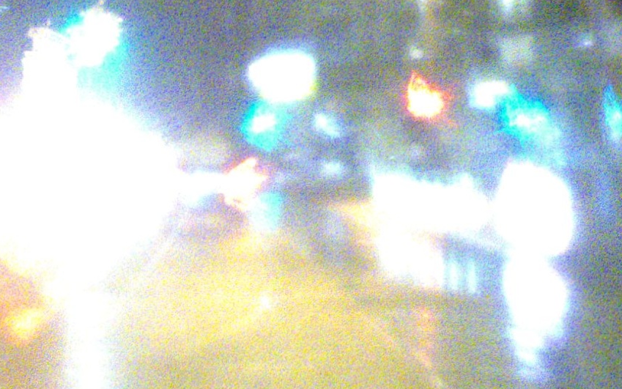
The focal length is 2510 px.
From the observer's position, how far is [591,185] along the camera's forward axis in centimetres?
3333

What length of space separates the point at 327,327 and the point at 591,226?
12746mm

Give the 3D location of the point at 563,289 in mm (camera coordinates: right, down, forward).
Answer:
(3347, 1258, 33387)

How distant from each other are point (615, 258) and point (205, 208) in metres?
13.2

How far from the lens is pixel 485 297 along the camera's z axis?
37.5 metres

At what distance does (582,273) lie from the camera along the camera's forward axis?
3333 centimetres

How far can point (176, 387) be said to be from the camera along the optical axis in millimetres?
15925

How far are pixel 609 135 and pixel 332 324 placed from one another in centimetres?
1237

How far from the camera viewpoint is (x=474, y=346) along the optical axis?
123ft

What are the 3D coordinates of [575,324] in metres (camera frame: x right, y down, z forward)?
(3.50, 1.70, 33.36)

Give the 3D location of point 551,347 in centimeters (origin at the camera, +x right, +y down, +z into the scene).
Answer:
(337, 213, 3534)

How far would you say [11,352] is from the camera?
1830 cm

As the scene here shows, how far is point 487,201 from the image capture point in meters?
39.4

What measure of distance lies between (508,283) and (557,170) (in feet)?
5.65

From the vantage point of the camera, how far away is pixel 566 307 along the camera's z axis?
35384 mm

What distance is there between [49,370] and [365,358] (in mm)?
2267

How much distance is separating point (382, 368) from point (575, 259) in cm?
1594

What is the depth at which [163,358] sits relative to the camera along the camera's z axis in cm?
1755
